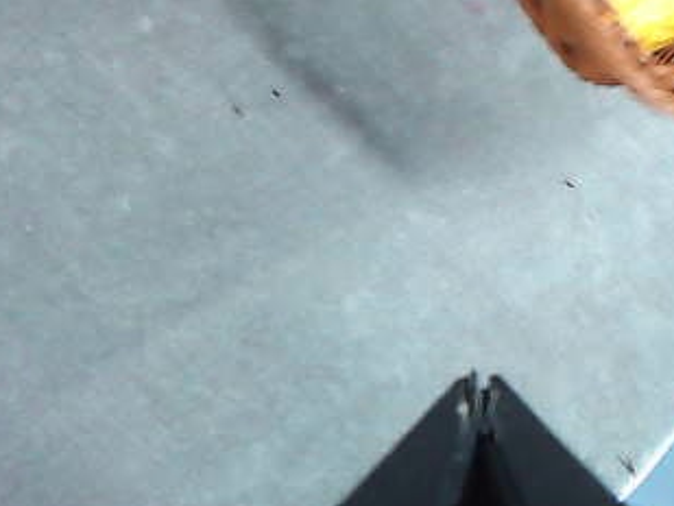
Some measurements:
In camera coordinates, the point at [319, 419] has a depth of 405 mm.
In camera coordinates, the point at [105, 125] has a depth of 454 mm.
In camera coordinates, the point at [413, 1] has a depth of 565 mm.
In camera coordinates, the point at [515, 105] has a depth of 545 mm.
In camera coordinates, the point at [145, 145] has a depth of 454 mm.
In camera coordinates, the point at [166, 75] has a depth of 480 mm.
